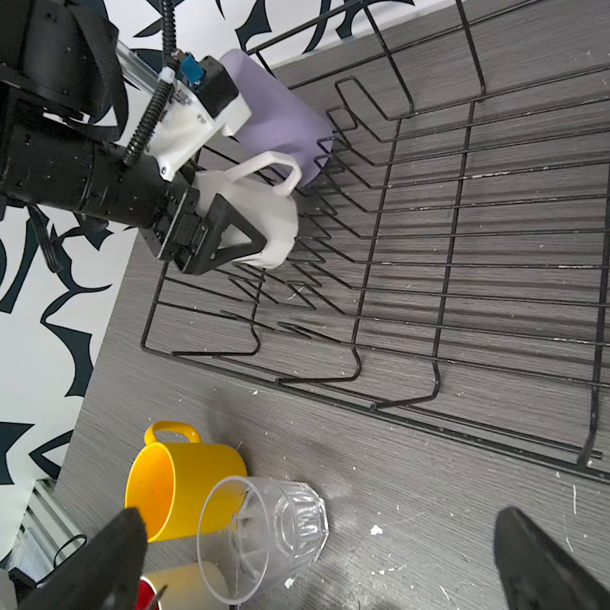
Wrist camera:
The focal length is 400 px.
- In the end effector's frame, what displacement reaches the lilac tumbler?
a: 0.04 metres to the right, 0.05 metres up and 0.36 metres forward
b: 0.04 metres to the left, 0.05 metres up and 0.36 metres forward
c: 0.04 metres to the right, 0.05 metres down and 0.36 metres forward
d: 0.04 metres to the left, 0.05 metres down and 0.36 metres forward
- b: 0.04 metres to the left, 0.05 metres up and 0.36 metres forward
- How far should the end effector advance along its axis to be level with the yellow mug?
a: 0.19 metres
b: 0.28 metres
c: 0.40 metres
- a: 0.19 metres
- Does the end effector have to travel left to line up with the yellow mug?
a: No
b: Yes
- b: Yes
